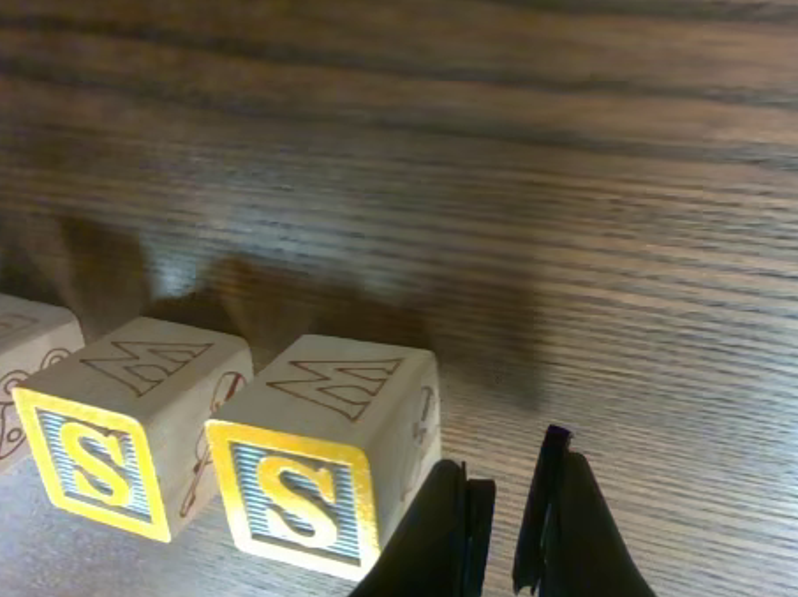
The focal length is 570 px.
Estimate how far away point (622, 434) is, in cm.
10.7
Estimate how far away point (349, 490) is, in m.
0.090
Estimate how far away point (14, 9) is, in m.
0.110
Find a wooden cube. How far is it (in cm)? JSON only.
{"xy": [118, 405], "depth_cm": 10.1}
